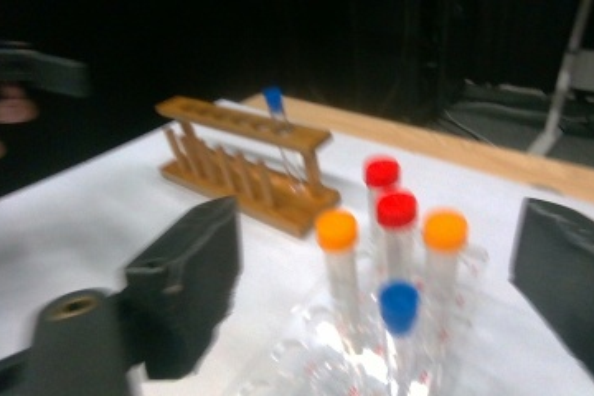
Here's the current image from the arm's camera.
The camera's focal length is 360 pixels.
breadth of the blue cap (millimetres): 15
the blue cap measured length (millimetres): 23
depth at the blue cap (millimetres): 143
